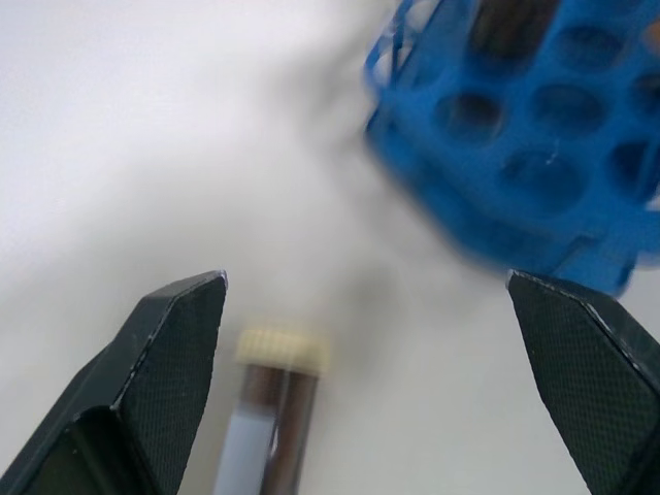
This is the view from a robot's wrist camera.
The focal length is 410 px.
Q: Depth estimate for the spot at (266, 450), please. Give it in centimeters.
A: The depth is 12.5 cm.
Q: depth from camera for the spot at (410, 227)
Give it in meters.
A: Around 0.173 m.
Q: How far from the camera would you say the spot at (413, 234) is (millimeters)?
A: It's roughly 172 mm from the lens.
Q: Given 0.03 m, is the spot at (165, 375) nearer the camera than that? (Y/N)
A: N
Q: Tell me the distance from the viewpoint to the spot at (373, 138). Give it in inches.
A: I'd say 7.3 in.
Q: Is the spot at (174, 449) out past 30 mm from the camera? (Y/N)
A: Y
